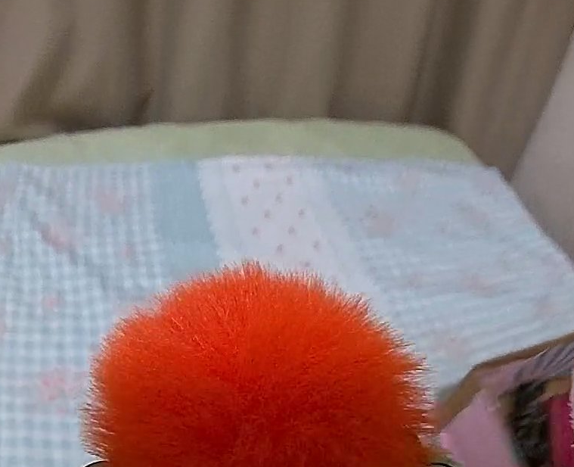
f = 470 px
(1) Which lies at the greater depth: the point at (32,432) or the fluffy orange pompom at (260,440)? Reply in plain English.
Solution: Comparing how far the point at (32,432) and the fluffy orange pompom at (260,440) are from the camera, the farther is the point at (32,432).
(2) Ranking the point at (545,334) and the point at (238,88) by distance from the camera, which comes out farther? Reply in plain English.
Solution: Between the point at (545,334) and the point at (238,88), the object deeper in the scene is the point at (238,88).
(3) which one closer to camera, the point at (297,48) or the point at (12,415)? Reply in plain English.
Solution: In the comparison between the point at (297,48) and the point at (12,415), the closer to the camera is the point at (12,415).
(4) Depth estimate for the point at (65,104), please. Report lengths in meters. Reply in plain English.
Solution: Looking through the camera, the point at (65,104) is about 0.602 m away.
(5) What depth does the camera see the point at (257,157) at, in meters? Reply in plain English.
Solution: The distance between the lens and the point at (257,157) is 0.667 m.
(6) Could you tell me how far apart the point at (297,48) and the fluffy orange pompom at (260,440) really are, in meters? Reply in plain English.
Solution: The Euclidean distance from the point at (297,48) to the fluffy orange pompom at (260,440) measures 0.703 m.
